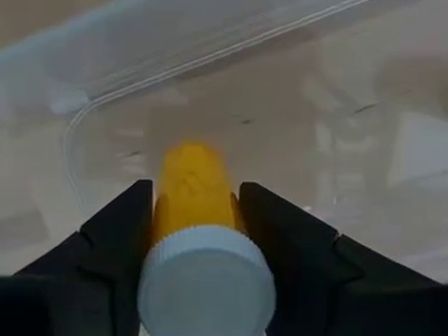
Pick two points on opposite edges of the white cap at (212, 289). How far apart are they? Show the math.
Physical size ≈ 2.4 cm
Edge pixels: (140, 289), (274, 289)
Apparent size = 274 − 140 = 134 px
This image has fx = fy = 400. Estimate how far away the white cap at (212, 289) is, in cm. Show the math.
Depth = focal length × physical size ÷ apparent size = 400 × 2.4 ÷ 134 = 7.2 cm
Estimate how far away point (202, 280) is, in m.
0.073
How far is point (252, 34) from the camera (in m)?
0.129
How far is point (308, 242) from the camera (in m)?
0.071
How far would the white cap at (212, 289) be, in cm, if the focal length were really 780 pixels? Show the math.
Depth = focal length × physical size ÷ apparent size = 780 × 2.4 ÷ 134 = 14.0 cm
